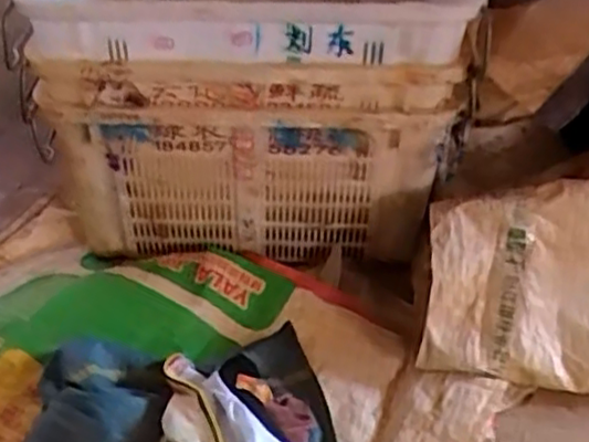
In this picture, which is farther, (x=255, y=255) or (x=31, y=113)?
(x=255, y=255)

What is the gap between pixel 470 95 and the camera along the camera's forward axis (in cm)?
113.3

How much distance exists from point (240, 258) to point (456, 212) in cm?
36.6

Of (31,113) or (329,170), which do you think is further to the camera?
(329,170)

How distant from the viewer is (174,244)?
1.276 metres

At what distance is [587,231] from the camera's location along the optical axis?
1.217 meters

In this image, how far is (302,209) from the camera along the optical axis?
123.3 centimetres

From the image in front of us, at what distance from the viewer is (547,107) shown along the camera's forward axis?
1147 millimetres

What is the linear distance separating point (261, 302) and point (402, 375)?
25.6 centimetres

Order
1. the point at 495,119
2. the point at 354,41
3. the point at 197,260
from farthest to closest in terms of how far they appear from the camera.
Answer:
the point at 495,119
the point at 197,260
the point at 354,41

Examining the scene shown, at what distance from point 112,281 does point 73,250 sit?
0.419ft

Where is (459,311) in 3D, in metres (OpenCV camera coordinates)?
(0.255, 0.139, 1.171)

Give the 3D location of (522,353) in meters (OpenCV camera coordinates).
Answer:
(0.345, 0.199, 1.153)

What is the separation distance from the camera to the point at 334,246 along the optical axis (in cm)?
130.6

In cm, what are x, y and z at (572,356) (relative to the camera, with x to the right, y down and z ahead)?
(42.9, 20.8, 117.8)

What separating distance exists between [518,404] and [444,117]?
454 mm

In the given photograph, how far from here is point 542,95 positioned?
1.132 metres

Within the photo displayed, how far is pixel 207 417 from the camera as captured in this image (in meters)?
0.955

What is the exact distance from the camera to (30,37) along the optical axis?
998 millimetres

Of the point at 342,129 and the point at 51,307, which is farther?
the point at 51,307

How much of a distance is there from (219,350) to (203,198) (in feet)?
0.808

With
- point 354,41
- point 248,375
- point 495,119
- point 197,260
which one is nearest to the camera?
point 354,41

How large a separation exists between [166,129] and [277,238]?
31.5 centimetres
